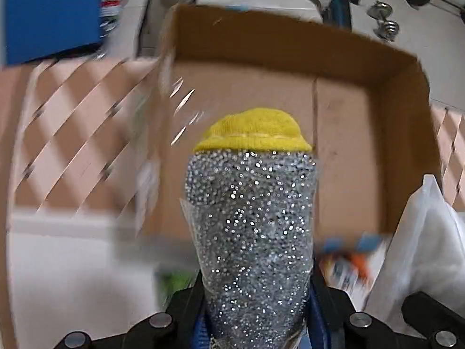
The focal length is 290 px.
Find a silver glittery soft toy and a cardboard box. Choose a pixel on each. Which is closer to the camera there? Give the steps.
Silver glittery soft toy: pixel (251, 171), depth ≈ 7.4 cm
Cardboard box: pixel (356, 94), depth ≈ 38.7 cm
Compare the depths: 7.4 < 38.7
Closer: silver glittery soft toy
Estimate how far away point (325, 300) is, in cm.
8.6
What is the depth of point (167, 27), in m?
0.234
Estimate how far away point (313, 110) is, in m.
0.365
